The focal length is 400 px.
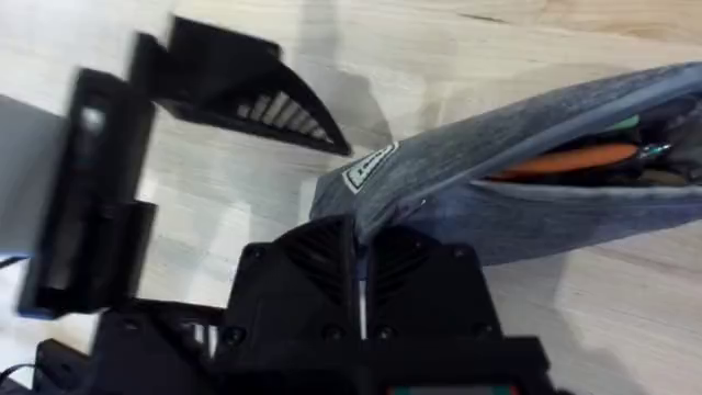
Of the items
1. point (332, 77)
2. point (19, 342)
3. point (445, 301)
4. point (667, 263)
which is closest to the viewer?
point (445, 301)

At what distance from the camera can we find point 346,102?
31.0 centimetres

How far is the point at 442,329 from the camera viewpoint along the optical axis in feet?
0.432

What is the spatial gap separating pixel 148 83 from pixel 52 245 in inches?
2.96

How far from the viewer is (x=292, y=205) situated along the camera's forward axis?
330 millimetres

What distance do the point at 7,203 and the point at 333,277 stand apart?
4.63 inches

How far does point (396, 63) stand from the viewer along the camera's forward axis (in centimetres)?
29.7

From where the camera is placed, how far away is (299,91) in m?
0.205

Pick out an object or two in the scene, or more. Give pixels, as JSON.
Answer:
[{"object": "bag", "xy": [548, 181]}, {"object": "orange pen", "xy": [565, 159]}]

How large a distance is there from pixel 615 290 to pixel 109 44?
1.532 feet

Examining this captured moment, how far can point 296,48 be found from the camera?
0.321 m

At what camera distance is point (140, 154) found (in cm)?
17.7

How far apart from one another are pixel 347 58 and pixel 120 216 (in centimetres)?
20.2

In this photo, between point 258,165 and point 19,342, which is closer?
point 258,165

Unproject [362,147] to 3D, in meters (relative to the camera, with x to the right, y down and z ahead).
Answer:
(0.005, -0.034, 0.308)

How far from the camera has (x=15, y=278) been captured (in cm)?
43.7

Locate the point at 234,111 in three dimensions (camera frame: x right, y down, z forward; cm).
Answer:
(-6.1, -4.0, 20.1)

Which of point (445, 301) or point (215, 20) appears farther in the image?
point (215, 20)
